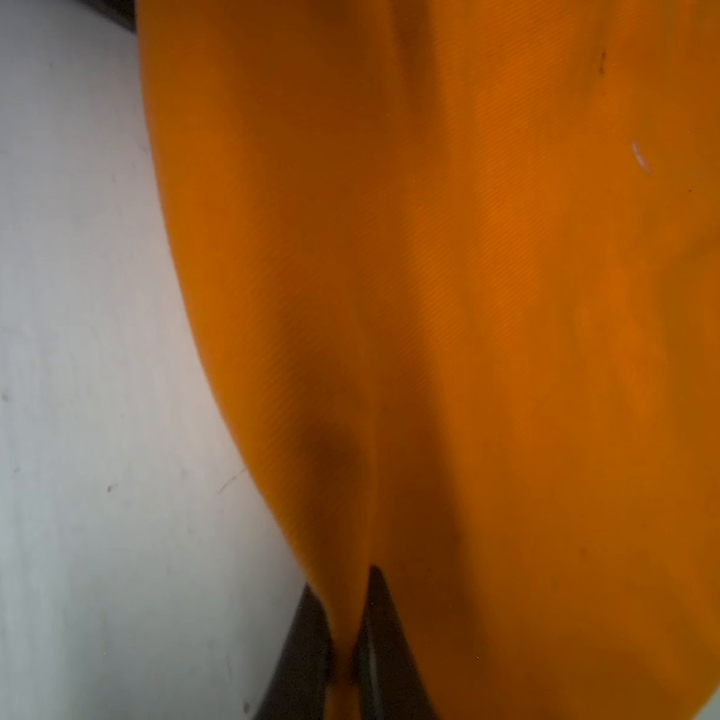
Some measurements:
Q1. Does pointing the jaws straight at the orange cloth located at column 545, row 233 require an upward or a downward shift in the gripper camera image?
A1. up

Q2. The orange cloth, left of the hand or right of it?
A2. right

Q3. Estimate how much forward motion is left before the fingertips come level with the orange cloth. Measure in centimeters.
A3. around 7.5 centimetres

